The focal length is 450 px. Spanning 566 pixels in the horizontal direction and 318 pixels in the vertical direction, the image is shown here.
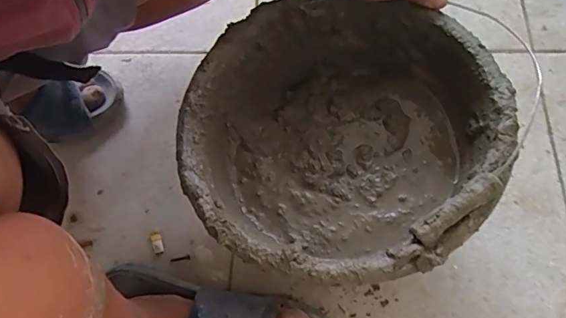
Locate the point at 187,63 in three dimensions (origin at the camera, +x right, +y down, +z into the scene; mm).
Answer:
(-134, -135, 665)

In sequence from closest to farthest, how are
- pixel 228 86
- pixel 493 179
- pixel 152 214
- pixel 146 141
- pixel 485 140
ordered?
1. pixel 493 179
2. pixel 485 140
3. pixel 228 86
4. pixel 152 214
5. pixel 146 141

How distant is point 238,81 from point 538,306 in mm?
405

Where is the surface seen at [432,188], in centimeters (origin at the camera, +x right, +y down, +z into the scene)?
(14.4, 2.9, 42.3)

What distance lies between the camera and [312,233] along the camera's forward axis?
1.374 ft

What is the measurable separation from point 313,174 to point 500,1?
0.442 metres

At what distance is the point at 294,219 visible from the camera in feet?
1.396

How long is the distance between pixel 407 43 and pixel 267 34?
0.141 m

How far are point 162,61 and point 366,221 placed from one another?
0.407 m

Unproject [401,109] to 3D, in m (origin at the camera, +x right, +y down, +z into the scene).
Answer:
(0.124, -0.052, 0.463)

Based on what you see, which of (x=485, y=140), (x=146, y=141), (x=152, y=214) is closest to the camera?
(x=485, y=140)

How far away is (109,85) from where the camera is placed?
63.4cm

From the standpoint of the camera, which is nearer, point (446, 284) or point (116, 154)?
point (446, 284)

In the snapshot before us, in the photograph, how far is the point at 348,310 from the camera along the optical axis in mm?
497

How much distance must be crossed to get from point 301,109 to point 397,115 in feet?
0.334

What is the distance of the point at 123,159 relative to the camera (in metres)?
0.617

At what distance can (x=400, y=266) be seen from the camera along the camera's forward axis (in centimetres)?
32.4

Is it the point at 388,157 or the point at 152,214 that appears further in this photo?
the point at 152,214

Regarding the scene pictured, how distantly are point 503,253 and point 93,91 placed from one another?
55.9 cm

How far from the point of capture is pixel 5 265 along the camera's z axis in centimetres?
16.9

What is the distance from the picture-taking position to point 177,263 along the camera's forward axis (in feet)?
1.780

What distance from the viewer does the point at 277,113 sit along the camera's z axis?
0.480 metres

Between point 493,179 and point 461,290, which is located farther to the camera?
point 461,290
